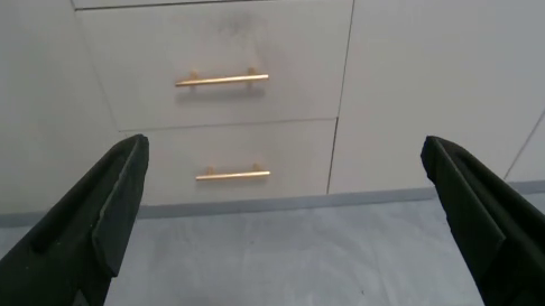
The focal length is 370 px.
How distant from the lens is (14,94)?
2.009 ft

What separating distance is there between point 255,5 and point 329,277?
59.0 cm

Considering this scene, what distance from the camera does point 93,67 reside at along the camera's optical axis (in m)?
0.589

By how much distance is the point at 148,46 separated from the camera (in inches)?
22.74

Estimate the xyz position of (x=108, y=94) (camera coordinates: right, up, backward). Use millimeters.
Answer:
(-287, 102, -628)

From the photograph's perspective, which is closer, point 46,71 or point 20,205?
point 46,71

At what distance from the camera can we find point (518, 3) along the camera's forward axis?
0.598 m

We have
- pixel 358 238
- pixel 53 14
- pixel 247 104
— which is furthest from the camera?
pixel 358 238

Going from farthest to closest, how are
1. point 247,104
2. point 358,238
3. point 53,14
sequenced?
point 358,238, point 247,104, point 53,14

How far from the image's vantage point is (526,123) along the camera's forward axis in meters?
0.796

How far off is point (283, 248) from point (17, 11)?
2.227ft

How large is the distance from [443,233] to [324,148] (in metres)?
0.373

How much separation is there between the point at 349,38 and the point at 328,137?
0.716 ft

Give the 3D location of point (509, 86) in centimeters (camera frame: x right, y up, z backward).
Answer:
(45.7, 12.8, -71.8)

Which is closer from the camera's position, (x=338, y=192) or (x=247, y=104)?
(x=247, y=104)

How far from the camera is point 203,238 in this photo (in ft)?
2.897

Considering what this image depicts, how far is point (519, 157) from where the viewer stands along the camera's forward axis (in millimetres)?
875

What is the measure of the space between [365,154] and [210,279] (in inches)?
17.52

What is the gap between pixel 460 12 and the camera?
0.599m

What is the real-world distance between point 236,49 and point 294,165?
30.8cm

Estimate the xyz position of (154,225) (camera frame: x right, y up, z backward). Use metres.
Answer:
(-0.297, -0.182, -0.906)

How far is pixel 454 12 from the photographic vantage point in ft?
1.963

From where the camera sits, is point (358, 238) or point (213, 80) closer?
point (213, 80)
